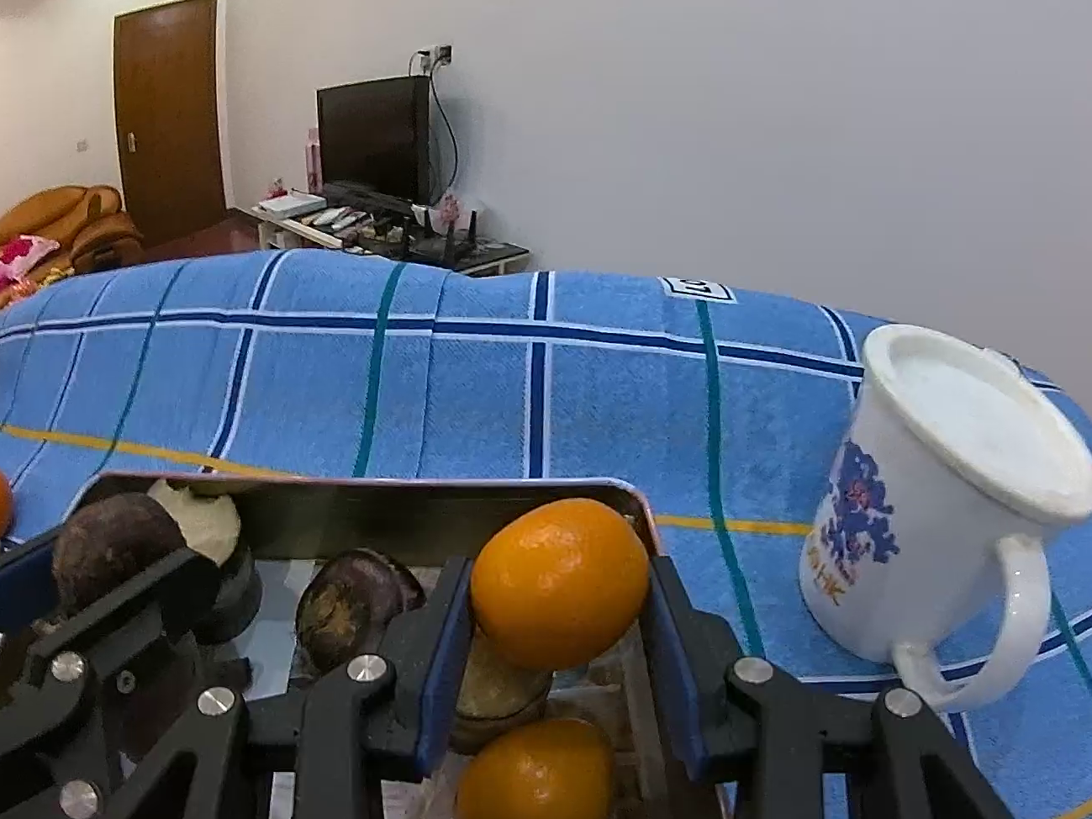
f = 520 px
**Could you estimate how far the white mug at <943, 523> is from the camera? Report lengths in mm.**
about 110mm

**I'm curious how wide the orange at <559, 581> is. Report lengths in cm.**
about 3.9cm

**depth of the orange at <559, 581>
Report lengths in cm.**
about 9.8cm

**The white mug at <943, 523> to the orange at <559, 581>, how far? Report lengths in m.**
about 0.106m

